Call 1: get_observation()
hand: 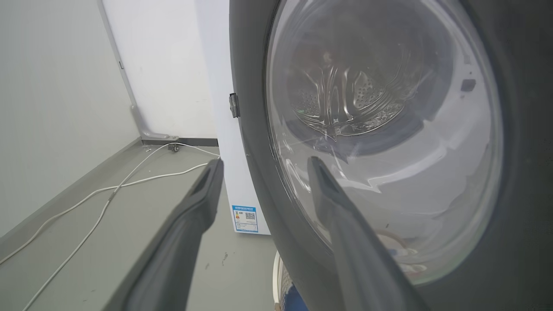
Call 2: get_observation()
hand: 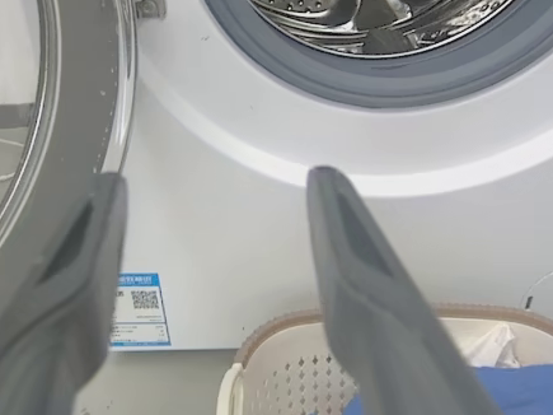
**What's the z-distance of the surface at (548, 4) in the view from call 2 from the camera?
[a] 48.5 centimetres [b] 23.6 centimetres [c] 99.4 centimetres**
a

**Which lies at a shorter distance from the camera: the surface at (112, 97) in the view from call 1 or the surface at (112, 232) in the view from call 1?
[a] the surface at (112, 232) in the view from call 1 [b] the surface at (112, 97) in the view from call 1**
a

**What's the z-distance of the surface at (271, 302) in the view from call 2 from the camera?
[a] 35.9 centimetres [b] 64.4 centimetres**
b

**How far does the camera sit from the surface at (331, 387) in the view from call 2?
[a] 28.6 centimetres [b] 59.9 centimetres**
b

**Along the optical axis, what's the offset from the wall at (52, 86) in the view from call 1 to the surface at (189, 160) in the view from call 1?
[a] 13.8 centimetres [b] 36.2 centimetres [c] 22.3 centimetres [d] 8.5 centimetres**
b

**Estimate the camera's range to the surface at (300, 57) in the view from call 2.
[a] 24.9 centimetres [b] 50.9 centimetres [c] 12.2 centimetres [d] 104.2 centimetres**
b

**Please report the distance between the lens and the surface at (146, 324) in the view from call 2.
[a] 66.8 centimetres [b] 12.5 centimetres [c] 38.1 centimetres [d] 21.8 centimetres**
a

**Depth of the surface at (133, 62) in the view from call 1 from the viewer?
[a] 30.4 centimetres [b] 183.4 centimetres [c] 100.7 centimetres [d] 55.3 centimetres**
c

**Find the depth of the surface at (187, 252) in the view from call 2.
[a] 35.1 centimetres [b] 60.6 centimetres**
b

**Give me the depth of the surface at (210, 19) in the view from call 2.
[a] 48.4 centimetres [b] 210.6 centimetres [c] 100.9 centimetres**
a

